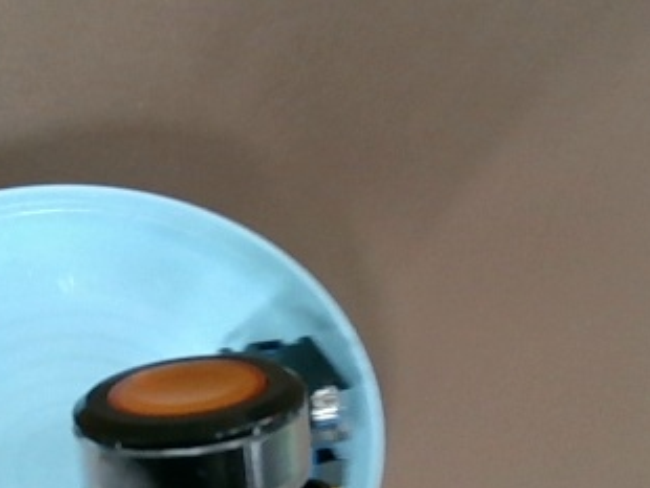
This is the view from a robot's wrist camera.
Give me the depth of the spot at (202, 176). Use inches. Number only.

9

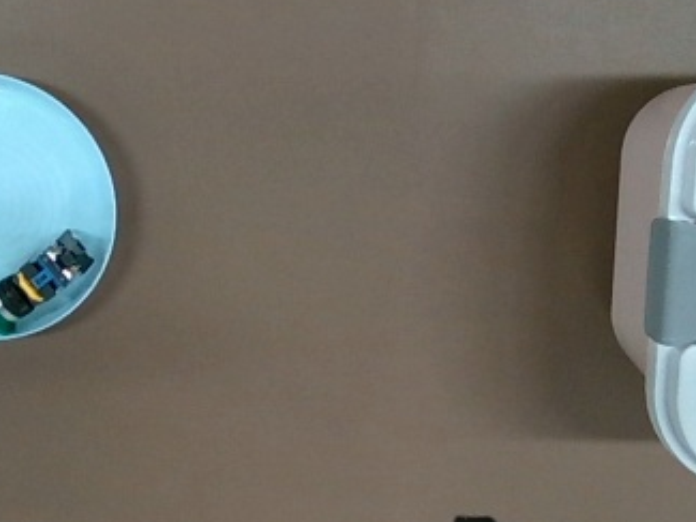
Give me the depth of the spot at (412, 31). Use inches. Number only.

22

